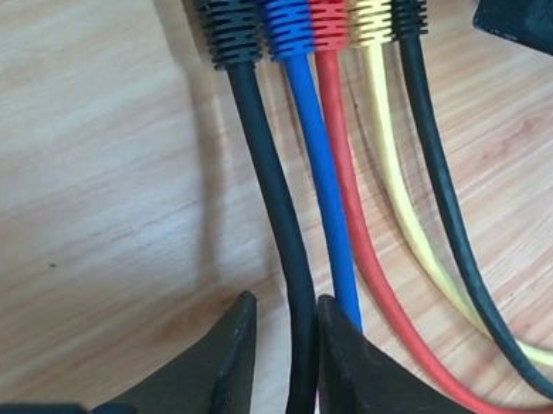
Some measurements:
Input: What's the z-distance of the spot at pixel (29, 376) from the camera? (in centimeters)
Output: 12.3
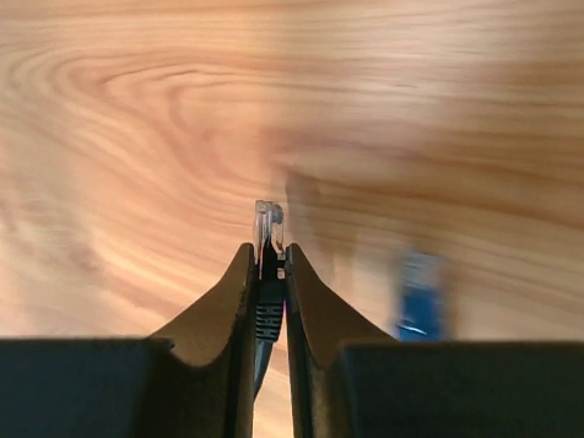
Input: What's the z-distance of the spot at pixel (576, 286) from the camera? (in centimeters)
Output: 11.5
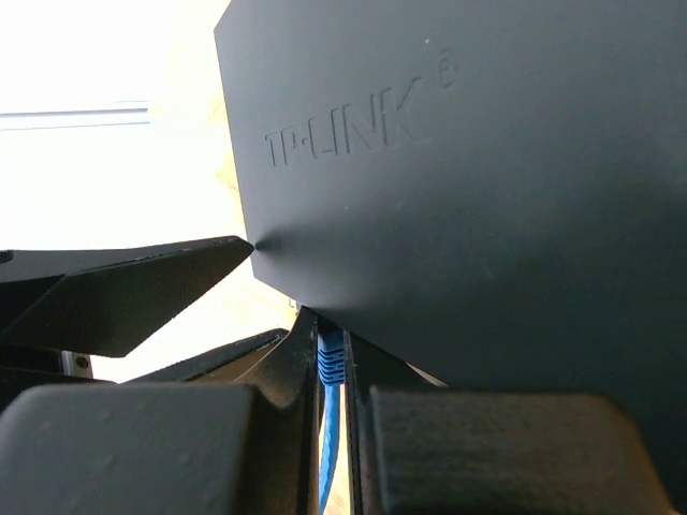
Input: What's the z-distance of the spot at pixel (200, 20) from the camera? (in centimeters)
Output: 26.7
